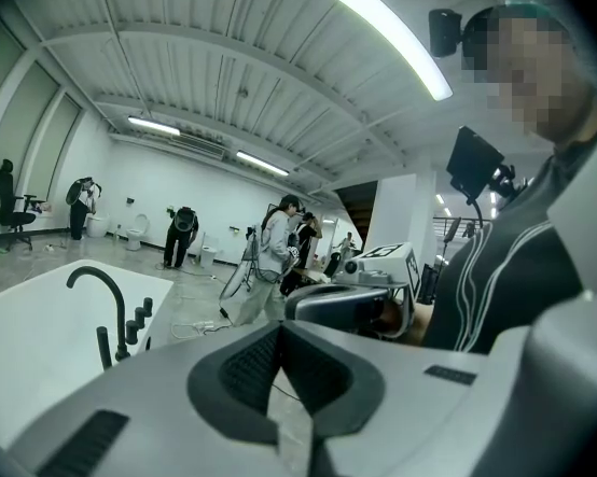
Please report the distance between the lens and the point at (214, 202). -> The depth is 3.63 meters.
distance camera the point at (331, 196) -> 4.55 meters.
How far does the point at (134, 212) lie from the point of view of this shot? -> 2.68 meters from the camera.
At what distance from the camera does the point at (382, 114) appear? -> The camera is 1.58 meters from the point at (382, 114).
Depth of the point at (151, 265) from the viewer? -> That's 2.12 meters.
Compared with the point at (165, 201), is the point at (258, 98) closer to the camera? -> yes
